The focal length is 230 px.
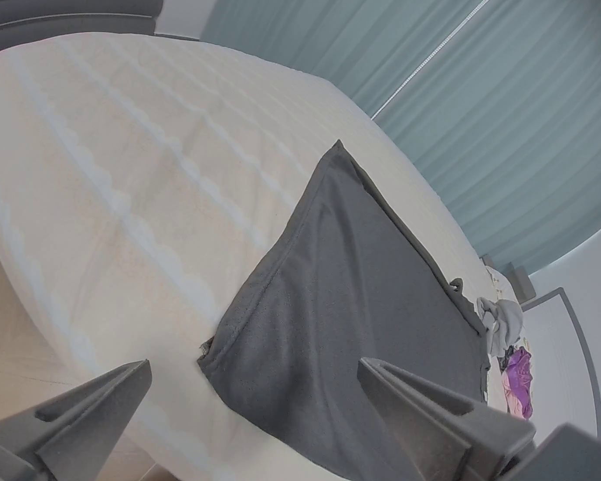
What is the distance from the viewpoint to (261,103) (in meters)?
0.373

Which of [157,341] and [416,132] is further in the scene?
[416,132]

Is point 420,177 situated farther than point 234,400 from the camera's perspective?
Yes

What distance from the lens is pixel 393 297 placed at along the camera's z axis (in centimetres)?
27.7

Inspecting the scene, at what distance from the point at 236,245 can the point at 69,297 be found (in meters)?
0.124

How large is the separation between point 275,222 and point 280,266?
52mm

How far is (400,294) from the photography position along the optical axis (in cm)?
29.3

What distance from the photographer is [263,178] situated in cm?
24.6

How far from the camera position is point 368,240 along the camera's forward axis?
308 millimetres

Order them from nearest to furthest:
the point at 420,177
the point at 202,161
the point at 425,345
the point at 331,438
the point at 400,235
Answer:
1. the point at 331,438
2. the point at 202,161
3. the point at 425,345
4. the point at 400,235
5. the point at 420,177

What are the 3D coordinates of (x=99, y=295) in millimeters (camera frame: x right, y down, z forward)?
(-114, 31, 95)

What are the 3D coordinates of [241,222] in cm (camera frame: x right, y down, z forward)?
(-5.1, -1.6, 19.2)

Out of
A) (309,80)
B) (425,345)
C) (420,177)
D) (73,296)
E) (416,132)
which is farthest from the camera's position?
(416,132)

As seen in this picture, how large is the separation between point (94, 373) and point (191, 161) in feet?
0.615

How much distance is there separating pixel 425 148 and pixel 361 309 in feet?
5.153

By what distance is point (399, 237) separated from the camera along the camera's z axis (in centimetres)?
39.8

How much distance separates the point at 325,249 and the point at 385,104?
1552mm

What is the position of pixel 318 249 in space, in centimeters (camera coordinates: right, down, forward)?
(1.9, 0.9, 23.1)

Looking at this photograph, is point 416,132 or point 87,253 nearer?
point 87,253

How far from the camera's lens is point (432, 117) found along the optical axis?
1.292 m

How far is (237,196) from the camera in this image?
206 millimetres

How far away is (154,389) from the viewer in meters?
0.091

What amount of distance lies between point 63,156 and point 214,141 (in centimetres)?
15.1
